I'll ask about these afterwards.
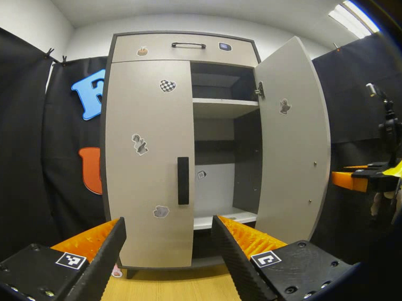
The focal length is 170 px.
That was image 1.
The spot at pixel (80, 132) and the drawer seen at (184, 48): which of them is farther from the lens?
The spot at pixel (80, 132).

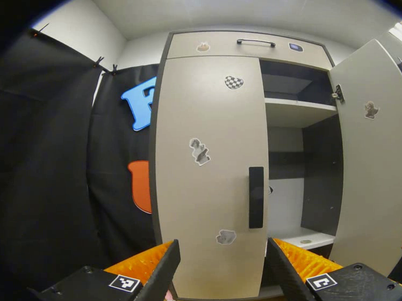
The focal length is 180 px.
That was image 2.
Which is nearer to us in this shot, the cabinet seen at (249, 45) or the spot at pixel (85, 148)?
The cabinet seen at (249, 45).

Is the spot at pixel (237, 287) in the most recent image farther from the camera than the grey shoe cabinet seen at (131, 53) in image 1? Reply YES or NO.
NO.

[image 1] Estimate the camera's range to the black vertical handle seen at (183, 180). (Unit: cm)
Approx. 44.2 cm.

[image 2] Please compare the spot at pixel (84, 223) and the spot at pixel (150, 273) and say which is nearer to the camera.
The spot at pixel (150, 273).

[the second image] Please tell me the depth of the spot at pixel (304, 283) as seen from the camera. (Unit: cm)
Approx. 5.2 cm.

